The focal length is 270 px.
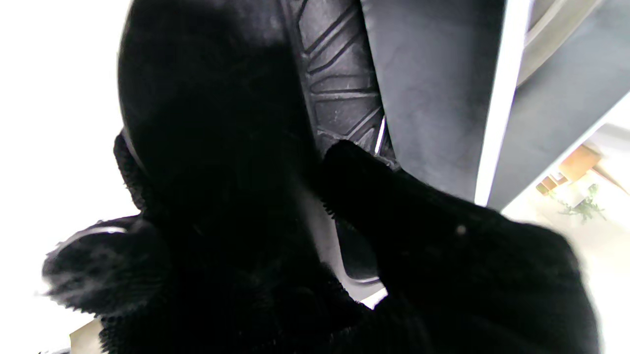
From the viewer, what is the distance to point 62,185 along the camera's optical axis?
0.855ft

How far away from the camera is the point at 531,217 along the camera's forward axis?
0.804 meters

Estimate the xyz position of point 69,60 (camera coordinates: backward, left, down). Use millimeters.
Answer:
(-192, 173, -87)

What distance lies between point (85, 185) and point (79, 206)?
0.112 ft

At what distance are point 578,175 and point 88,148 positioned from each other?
1.235m

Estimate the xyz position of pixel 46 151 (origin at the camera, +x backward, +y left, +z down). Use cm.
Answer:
(-23.0, 22.8, -2.4)

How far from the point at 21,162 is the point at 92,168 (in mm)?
51

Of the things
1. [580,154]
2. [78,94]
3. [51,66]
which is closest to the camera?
[51,66]

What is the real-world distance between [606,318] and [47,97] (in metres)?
1.066

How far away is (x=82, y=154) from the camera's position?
25.0 centimetres

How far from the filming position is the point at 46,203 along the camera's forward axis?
0.265 meters

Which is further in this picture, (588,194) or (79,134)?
(588,194)

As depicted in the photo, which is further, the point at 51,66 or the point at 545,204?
the point at 545,204

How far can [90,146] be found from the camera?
0.815 feet

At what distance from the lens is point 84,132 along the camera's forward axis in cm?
23.6

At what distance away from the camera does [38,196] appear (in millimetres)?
255

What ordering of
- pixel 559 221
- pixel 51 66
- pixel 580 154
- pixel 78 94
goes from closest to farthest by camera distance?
pixel 51 66, pixel 78 94, pixel 559 221, pixel 580 154

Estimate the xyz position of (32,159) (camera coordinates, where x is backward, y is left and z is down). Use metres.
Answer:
(-0.227, 0.237, -0.018)

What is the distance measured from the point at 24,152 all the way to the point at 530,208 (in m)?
1.110

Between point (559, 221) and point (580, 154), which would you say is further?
point (580, 154)

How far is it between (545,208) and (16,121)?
1148 mm

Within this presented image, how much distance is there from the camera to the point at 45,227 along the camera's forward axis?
285 millimetres

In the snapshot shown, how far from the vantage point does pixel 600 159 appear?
2.897 feet
